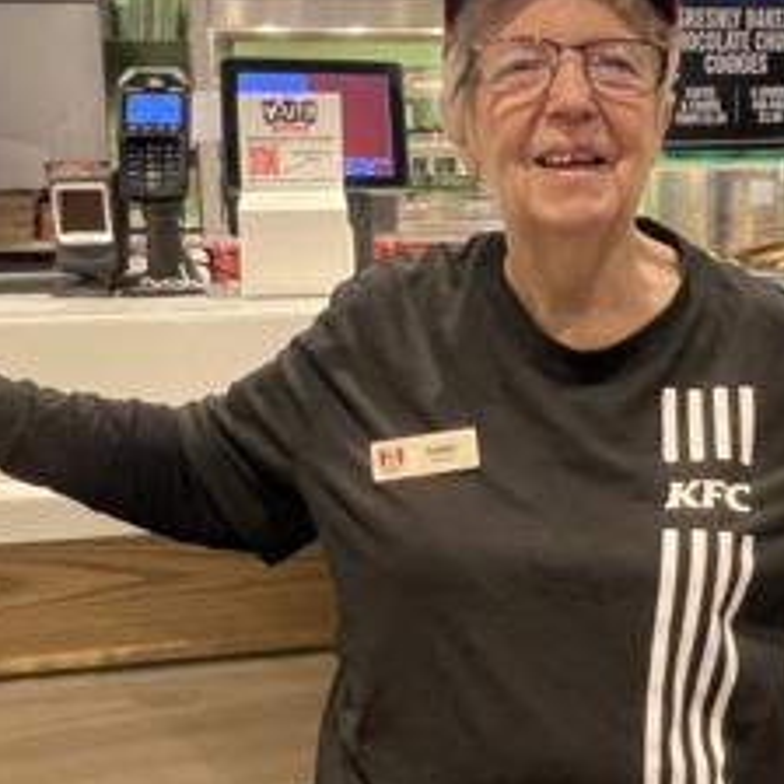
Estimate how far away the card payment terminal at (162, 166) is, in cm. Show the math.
Edges: (152, 67), (160, 290)
Physical size: about 27.5 cm
Size in the image = sqrt((160 - 152)^2 + (290 - 67)^2) = 223 px
Focal length: about 1470 px
Depth = focal length * physical size / size in the image = 1470 * 27.5 / 223 = 181.3 cm
